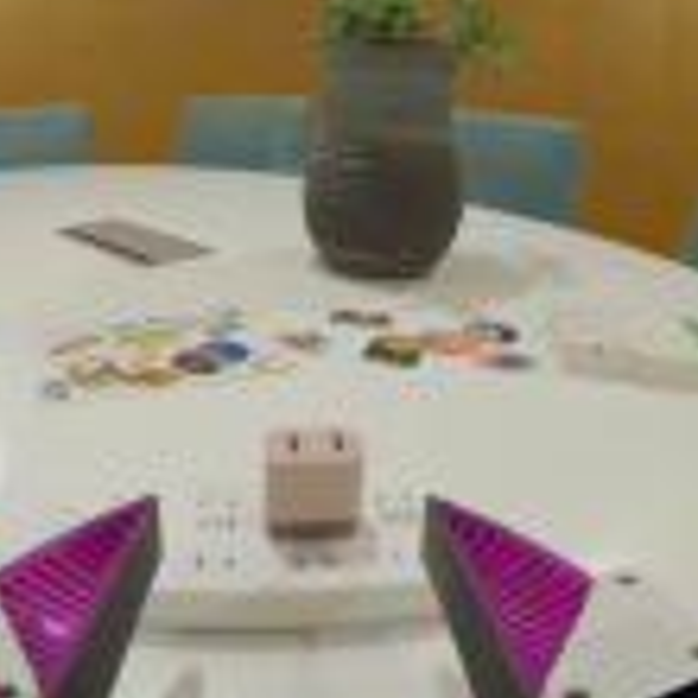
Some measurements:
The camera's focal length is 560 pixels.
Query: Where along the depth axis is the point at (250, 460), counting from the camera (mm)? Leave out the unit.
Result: 332
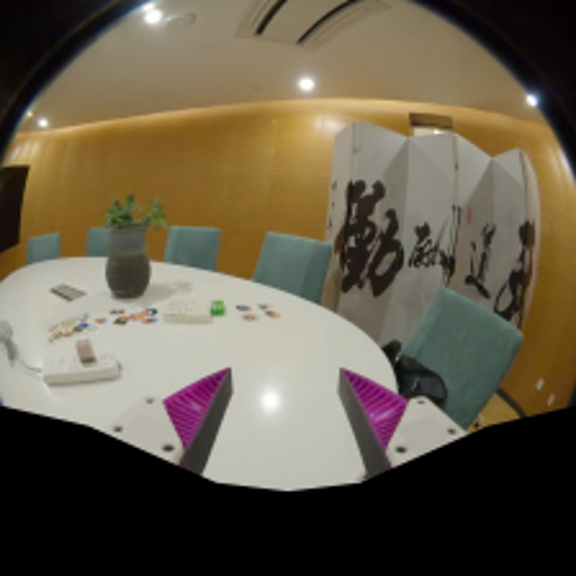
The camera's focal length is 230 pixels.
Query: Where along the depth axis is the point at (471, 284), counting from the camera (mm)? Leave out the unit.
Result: 1076
